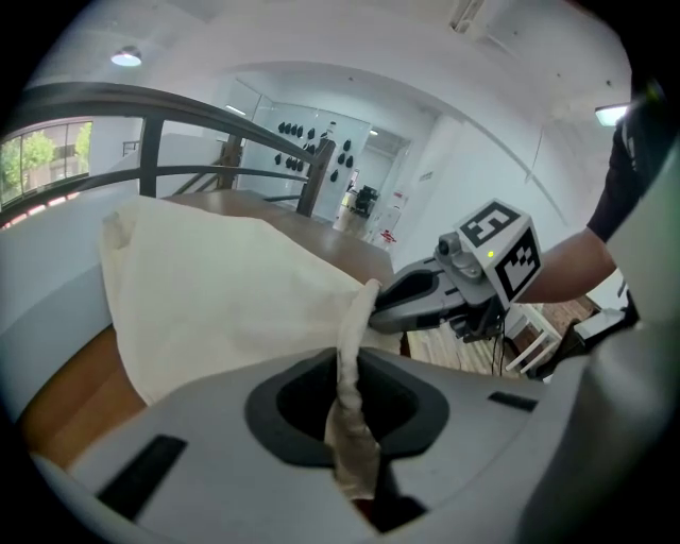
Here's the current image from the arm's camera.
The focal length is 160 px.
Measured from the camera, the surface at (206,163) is 1.5 meters away.
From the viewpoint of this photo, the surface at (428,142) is 2.3 meters away.
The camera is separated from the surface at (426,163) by 2.0 meters.
